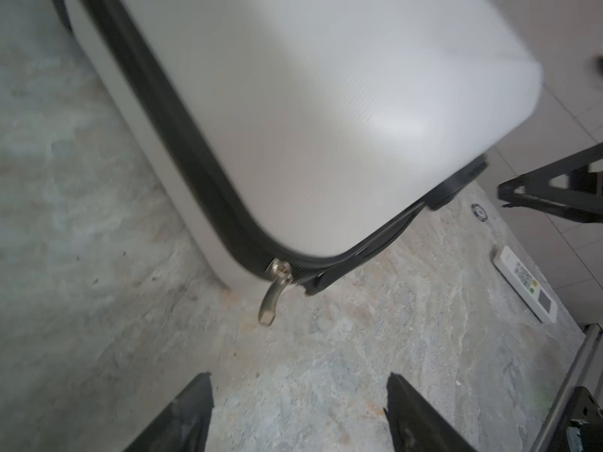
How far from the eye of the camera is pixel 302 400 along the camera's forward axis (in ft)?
0.719

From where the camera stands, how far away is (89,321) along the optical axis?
0.602ft

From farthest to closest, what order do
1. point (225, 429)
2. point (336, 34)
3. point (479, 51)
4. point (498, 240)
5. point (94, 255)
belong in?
1. point (498, 240)
2. point (94, 255)
3. point (225, 429)
4. point (479, 51)
5. point (336, 34)

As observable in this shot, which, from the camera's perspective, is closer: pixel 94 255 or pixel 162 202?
pixel 94 255

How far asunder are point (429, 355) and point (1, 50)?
1.828 ft

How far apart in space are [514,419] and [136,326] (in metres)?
0.460

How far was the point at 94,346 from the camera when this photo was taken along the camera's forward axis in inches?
7.00

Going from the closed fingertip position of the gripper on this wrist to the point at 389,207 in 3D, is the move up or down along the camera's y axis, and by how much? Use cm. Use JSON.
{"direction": "up", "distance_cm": 6.2}

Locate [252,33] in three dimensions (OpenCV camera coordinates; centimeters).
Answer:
(-1.6, -5.7, 8.3)

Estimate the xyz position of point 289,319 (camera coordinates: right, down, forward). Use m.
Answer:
(-0.013, 0.088, 0.250)

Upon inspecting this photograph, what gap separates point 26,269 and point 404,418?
258mm

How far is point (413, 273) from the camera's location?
36.9cm

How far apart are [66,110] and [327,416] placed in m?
0.374

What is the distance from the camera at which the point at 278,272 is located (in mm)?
133

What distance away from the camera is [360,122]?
0.082 meters

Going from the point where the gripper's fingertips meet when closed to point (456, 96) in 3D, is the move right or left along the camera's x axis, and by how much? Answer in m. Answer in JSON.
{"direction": "right", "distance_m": 0.057}

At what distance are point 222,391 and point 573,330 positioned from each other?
27.15 inches

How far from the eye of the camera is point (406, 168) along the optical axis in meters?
0.092

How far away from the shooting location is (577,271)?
53.1 centimetres

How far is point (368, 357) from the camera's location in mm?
269

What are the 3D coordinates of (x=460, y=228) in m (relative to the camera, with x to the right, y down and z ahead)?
(0.310, 0.007, 0.494)

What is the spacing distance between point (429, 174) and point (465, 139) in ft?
0.066

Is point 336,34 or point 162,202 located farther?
point 162,202

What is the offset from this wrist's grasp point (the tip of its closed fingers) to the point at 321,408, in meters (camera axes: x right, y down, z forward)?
(0.019, 0.099, 0.131)

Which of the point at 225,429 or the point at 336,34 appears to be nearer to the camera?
the point at 336,34

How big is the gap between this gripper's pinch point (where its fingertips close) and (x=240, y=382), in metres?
0.141

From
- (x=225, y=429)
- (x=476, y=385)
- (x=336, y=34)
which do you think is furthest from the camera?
(x=476, y=385)
